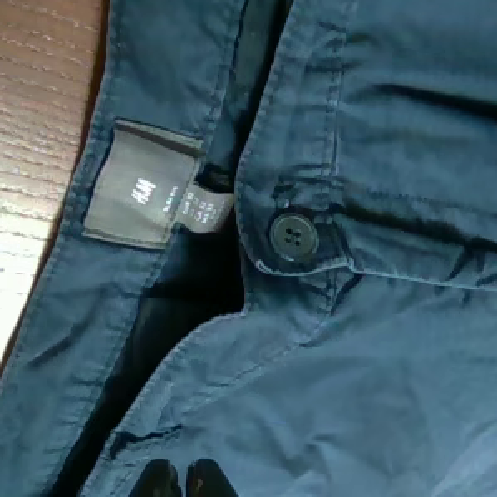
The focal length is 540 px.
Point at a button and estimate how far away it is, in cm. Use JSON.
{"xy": [295, 238], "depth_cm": 17.9}
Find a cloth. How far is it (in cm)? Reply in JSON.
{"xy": [396, 361], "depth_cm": 26.2}
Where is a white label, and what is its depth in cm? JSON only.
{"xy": [155, 201], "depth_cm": 18.4}
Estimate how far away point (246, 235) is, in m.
0.174
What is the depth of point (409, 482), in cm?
32.8
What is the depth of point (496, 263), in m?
0.220
